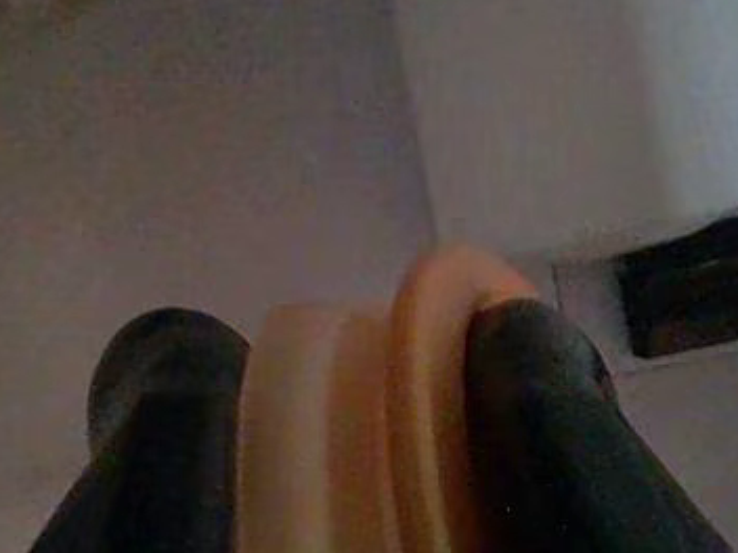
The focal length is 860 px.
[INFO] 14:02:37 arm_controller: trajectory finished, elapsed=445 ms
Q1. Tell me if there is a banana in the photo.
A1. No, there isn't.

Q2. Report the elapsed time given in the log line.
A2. 445 ms

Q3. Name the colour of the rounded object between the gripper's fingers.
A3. It is orange.

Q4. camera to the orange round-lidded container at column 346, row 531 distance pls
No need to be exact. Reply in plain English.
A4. It's 7 centimetres away.

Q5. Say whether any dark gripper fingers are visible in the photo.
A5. Yes, they are.

